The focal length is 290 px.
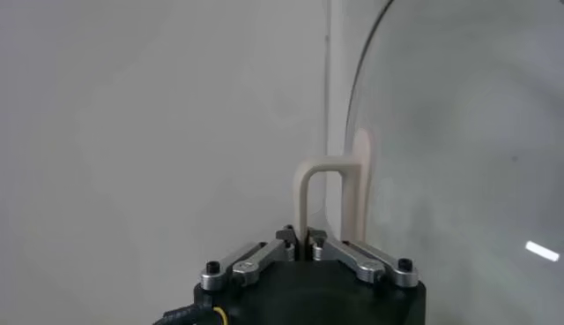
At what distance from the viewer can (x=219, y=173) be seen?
21.70 inches

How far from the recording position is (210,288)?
0.148m

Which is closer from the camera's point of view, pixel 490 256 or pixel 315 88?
pixel 490 256

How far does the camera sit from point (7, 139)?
489mm

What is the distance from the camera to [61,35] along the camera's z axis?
0.461 meters

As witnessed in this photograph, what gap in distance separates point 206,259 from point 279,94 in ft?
1.177

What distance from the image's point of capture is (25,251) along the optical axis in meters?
0.539

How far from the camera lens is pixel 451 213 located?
204mm

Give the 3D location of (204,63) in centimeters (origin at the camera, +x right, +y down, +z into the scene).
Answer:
(-13.3, -17.8, 49.7)

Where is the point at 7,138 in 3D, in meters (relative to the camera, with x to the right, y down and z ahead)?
(-0.466, -0.049, 0.489)

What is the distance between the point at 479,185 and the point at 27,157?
0.650 meters

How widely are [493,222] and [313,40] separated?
0.428 m

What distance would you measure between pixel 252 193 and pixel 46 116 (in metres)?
0.378

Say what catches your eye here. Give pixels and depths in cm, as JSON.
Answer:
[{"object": "lid handle", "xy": [328, 196], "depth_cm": 56.7}]

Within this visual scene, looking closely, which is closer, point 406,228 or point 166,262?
point 406,228

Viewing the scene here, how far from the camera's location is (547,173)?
137mm

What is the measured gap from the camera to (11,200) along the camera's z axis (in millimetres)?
514

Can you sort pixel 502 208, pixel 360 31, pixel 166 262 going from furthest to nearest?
pixel 166 262 → pixel 360 31 → pixel 502 208
